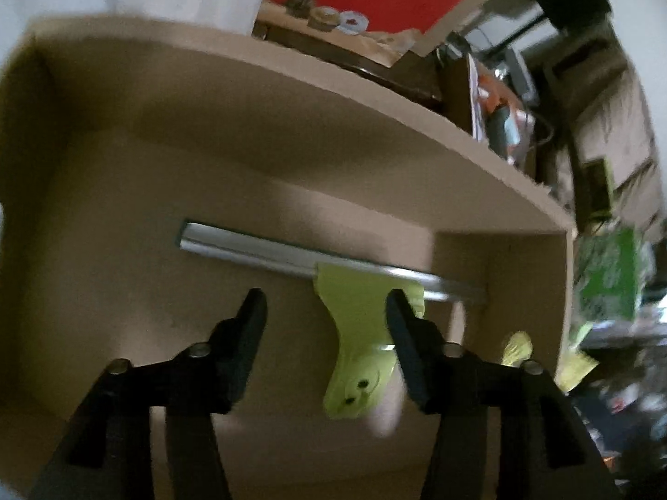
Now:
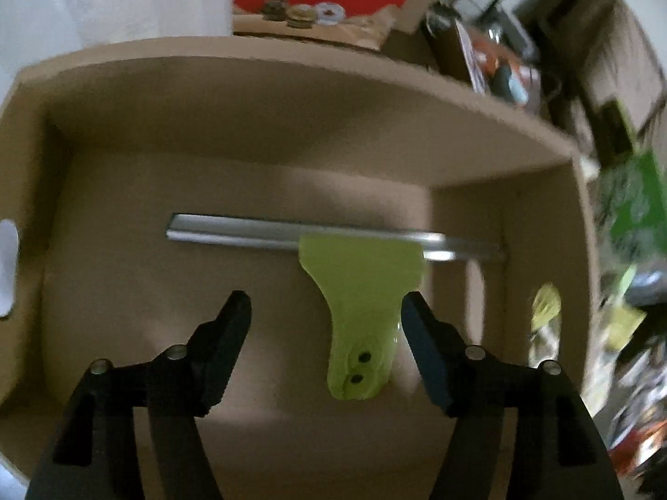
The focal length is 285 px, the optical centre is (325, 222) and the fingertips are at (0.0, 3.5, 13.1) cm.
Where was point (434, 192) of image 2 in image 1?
[437, 236]
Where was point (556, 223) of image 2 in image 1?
[540, 283]
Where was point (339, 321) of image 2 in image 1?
[345, 349]
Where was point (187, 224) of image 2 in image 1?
[199, 235]
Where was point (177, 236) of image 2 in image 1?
[187, 247]
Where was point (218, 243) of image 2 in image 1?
[230, 260]
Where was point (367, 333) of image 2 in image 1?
[369, 362]
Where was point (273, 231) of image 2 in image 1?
[287, 255]
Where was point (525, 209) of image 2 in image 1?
[514, 264]
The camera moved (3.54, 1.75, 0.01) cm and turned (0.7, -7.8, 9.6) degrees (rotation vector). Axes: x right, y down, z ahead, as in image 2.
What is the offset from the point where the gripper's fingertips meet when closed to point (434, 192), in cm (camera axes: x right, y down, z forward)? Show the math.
In image 1: (437, 236)
Lens distortion: small
Without the rotation = (437, 236) rotated by (-0.7, 7.8, -9.6) degrees = (486, 217)
Parallax in x = 486 − 434 = 52 px
Pixels from centre = 486 − 325 = 161 px
Depth = (focal length × move right − pixels from centre × move ahead) / parallax = (285 × 3.54 − 161 × 0.01) / 52 = (1008.9 − 1.61) / 52 = 1007.29 / 52 = 19.4 cm
Right of the camera ≈ 7.8 cm
Down from the camera ≈ -2.2 cm
Offset = (right, down, depth) − fingertips = (7.8, -2.2, 19.4) − (0.0, 3.5, 13.1) = (7.8, -5.7, 6.3) cm
Between the fingers? no
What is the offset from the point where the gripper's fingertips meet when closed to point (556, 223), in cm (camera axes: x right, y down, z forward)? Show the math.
In image 1: (540, 283)
Lens distortion: too large to triangulate
Depth by eye ≈ 13.7 cm
Right of the camera ≈ 14.8 cm
Down from the camera ≈ 0.1 cm
Offset = (right, down, depth) − fingertips = (14.8, 0.1, 13.7) − (0.0, 3.5, 13.1) = (14.8, -3.4, 0.6) cm
Between the fingers? no
